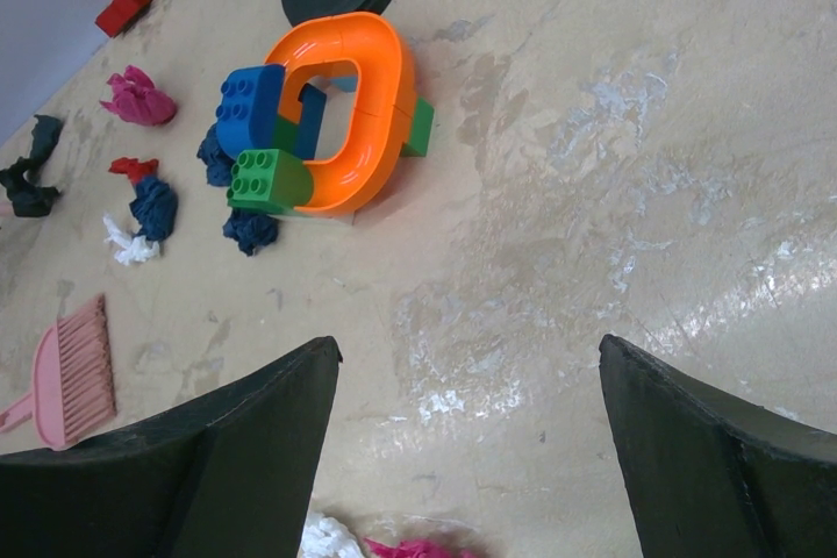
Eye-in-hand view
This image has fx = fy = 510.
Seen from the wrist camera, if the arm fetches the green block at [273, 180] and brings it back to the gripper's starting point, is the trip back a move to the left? No
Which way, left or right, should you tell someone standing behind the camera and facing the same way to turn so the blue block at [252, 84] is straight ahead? Left
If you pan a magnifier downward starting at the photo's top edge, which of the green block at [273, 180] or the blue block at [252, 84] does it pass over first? The blue block
